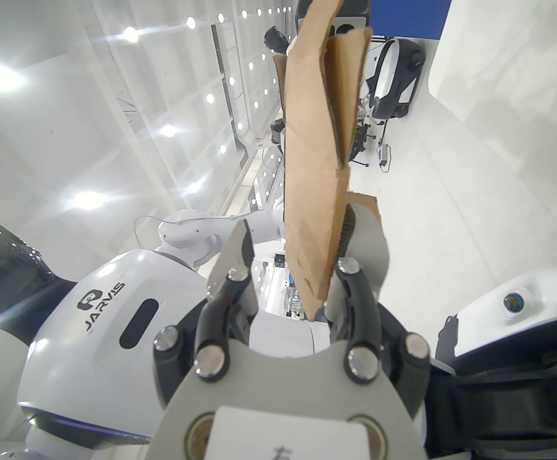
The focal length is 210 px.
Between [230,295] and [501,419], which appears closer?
[230,295]

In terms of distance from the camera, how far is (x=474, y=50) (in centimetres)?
31.2

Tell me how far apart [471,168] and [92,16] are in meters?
5.21

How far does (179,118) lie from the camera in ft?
15.42

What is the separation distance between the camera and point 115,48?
3.16 m

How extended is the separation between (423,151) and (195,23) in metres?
5.60

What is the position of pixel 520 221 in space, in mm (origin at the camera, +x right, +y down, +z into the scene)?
(963, 12, 830)

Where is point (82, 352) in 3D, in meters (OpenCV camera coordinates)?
(-0.253, 0.163, 0.224)

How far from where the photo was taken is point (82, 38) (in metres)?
2.66

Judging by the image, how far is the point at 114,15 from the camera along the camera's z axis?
2980mm

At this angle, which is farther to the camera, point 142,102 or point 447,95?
point 142,102

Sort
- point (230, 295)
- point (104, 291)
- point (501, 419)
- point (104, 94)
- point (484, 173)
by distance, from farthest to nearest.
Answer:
point (104, 94) → point (484, 173) → point (501, 419) → point (104, 291) → point (230, 295)

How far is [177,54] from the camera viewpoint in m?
4.19

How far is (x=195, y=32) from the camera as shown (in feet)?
14.47

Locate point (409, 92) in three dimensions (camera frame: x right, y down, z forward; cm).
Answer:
(114.0, -119.3, 194.4)

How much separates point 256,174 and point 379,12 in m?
6.20

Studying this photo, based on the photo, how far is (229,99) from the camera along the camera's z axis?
5886 mm

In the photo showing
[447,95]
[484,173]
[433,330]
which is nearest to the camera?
[447,95]

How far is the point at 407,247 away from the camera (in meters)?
1.76

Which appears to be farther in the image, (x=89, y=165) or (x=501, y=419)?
(x=89, y=165)

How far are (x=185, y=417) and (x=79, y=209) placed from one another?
4.76 metres

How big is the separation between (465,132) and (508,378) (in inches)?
49.87

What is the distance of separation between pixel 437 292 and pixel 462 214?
1.663ft
